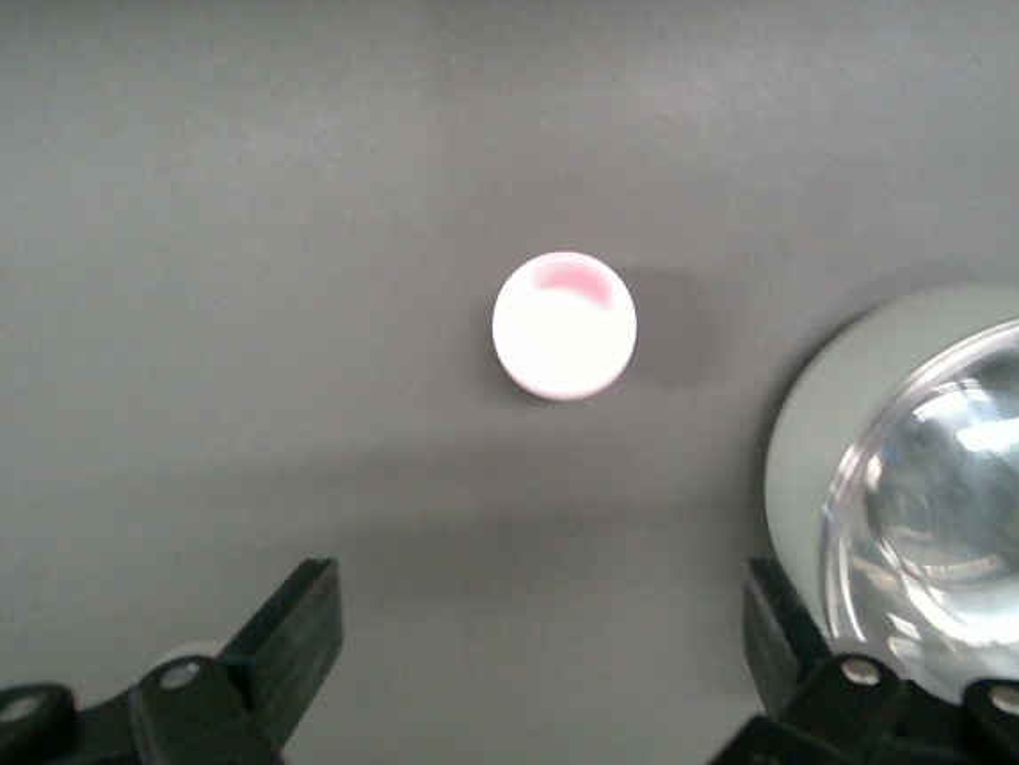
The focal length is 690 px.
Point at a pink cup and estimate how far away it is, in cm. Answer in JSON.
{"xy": [564, 324], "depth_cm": 44.0}
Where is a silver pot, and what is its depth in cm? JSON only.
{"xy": [834, 427], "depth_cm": 36.1}
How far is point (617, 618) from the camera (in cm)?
48.4
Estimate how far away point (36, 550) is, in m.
0.49
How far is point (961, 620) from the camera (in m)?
0.42
